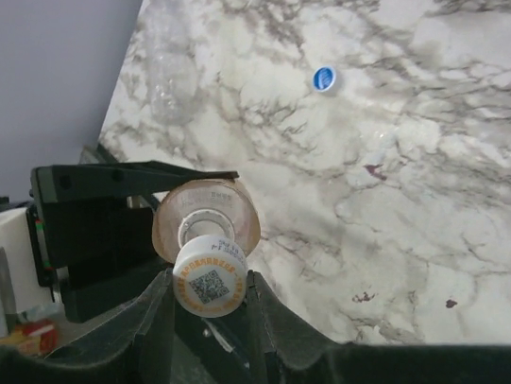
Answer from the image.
To grasp the printed code located at (x=209, y=286), what opening width is needed, in cm? A rough figure will do.

approximately 1 cm

I'm wondering how far the bottle located at (x=171, y=65) is from the printed code located at (x=209, y=286). Report lengths in cm. A rough figure will do.

approximately 55 cm

What's the depth of the white cap located at (x=211, y=267) in this frame, in cm? A rough figure will do.

approximately 13 cm

